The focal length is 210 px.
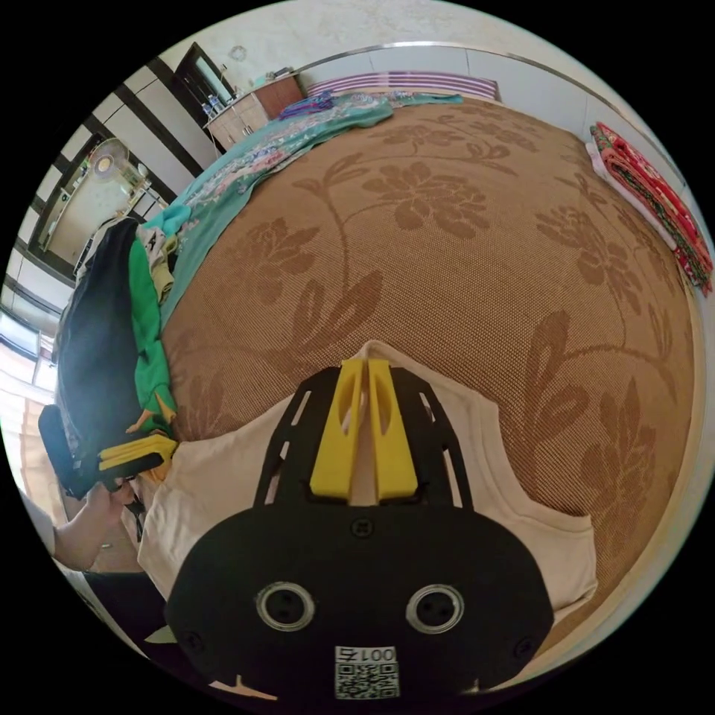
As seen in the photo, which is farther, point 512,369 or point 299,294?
point 299,294

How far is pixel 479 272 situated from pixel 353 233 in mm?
182

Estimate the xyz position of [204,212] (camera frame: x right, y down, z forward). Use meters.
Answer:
(-0.483, -0.475, 0.439)

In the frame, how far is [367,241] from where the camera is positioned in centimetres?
25.9

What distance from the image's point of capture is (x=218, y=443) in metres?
0.23

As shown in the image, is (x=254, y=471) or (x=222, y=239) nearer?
(x=254, y=471)

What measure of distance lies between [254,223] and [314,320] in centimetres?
30.5

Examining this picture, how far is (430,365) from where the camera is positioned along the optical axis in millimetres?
200

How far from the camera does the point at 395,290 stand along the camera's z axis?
0.23 m

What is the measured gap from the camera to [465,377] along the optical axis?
0.615 feet

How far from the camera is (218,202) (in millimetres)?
401

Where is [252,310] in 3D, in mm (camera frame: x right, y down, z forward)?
(-158, -81, 282)

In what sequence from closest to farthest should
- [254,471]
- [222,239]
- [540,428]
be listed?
[540,428], [254,471], [222,239]

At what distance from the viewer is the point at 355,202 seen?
0.943ft

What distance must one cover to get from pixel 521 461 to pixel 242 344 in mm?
365

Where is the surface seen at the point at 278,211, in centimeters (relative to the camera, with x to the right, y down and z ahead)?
(-16.1, -30.7, 33.4)

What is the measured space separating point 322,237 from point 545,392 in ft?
1.16

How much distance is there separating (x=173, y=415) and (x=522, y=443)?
0.50 meters

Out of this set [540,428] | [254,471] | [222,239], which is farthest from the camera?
[222,239]

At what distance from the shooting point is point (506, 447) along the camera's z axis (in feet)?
0.53

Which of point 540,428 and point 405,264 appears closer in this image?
point 540,428

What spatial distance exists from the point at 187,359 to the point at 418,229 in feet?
1.42

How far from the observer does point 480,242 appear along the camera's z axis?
0.22 meters
